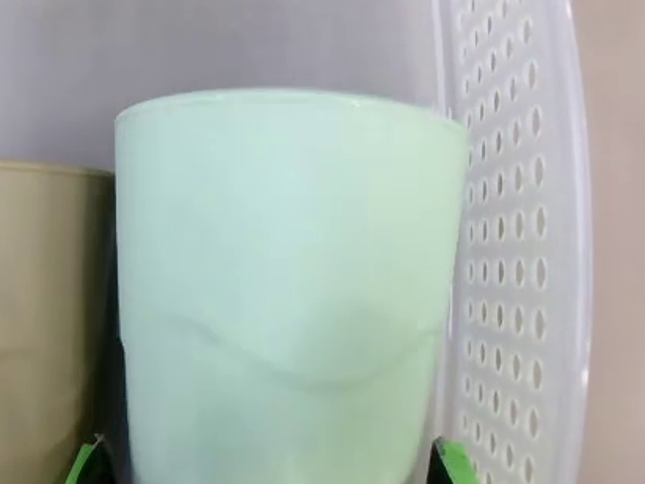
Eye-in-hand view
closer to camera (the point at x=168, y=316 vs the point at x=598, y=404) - The point at x=168, y=316.
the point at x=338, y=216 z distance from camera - 0.100m.
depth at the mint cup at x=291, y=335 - 0.101m.
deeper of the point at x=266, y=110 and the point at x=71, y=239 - The point at x=71, y=239.
